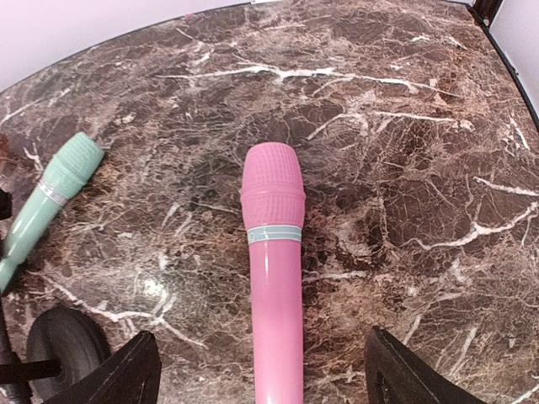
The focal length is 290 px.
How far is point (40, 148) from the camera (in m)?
0.300
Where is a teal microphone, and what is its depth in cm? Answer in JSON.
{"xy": [72, 167], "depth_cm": 23.1}
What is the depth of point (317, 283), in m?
0.202
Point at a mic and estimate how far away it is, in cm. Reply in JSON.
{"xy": [272, 185], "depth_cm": 18.5}
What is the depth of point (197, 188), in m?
0.242
